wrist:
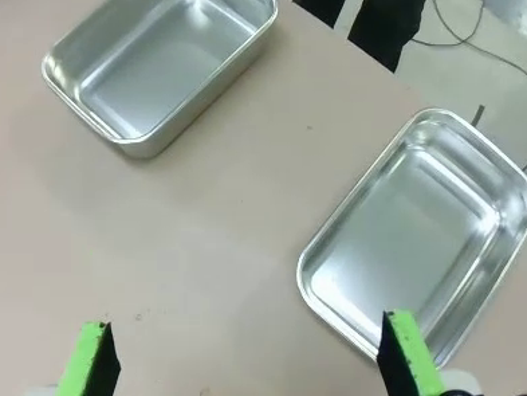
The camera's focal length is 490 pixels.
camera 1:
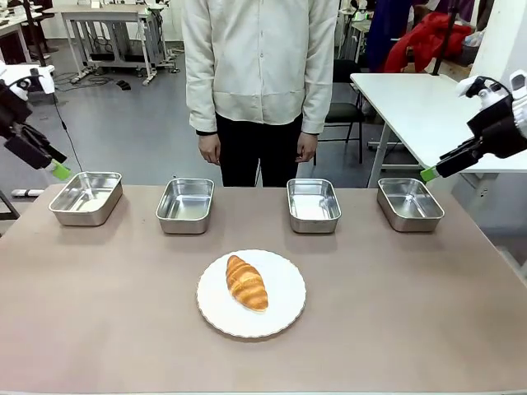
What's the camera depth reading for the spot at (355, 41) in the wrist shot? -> 117.1 cm.
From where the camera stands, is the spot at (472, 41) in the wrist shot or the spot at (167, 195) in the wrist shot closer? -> The spot at (167, 195) in the wrist shot.
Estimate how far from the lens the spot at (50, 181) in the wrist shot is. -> 39.0 cm.
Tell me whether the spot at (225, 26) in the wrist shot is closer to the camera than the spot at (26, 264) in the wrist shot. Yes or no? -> No.
